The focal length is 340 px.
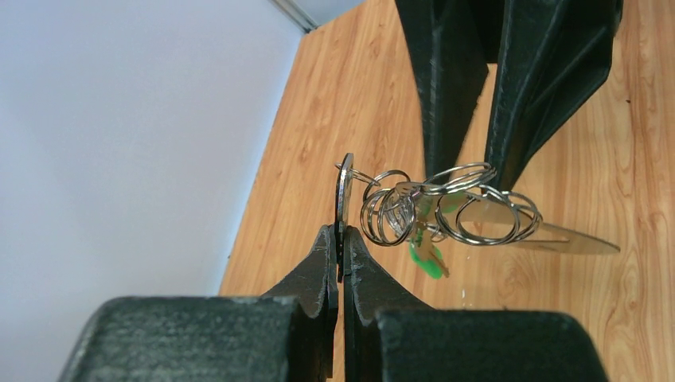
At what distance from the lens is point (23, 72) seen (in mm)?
507

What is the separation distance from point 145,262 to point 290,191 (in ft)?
0.940

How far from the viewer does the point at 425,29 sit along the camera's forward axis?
136 millimetres

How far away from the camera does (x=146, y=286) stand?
607mm

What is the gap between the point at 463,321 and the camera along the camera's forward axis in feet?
0.111

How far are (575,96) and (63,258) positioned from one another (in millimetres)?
672

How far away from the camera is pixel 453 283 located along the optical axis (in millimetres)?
368

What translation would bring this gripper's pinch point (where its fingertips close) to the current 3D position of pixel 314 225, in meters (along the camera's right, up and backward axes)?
(-0.045, -0.033, -0.408)

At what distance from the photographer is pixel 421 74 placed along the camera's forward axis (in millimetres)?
143

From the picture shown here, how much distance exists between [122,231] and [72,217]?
73 millimetres

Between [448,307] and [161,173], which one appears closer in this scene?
[448,307]

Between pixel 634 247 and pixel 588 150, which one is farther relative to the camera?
pixel 588 150

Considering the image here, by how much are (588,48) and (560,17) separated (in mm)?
34

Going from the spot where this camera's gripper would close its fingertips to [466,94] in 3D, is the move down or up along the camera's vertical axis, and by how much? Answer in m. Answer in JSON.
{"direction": "up", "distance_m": 0.063}

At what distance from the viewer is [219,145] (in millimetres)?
721

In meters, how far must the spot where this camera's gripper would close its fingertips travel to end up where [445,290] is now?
0.262

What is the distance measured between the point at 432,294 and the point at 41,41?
0.675 meters

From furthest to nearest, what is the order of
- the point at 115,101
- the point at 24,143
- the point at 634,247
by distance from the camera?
the point at 115,101
the point at 24,143
the point at 634,247

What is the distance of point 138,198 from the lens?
0.605m

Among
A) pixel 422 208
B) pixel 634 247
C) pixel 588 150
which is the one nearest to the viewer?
pixel 422 208

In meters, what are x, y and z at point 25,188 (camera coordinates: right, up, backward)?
(-0.468, 0.009, -0.501)

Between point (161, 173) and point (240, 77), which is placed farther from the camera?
point (240, 77)

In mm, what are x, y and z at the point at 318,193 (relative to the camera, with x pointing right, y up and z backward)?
(-42, 1, -583)

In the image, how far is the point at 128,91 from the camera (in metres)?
0.604

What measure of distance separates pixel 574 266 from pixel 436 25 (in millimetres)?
270

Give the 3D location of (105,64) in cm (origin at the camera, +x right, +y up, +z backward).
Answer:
(-40.7, 22.1, -58.1)

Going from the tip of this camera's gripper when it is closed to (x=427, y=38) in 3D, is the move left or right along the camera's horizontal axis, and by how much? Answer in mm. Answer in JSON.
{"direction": "right", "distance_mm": 35}
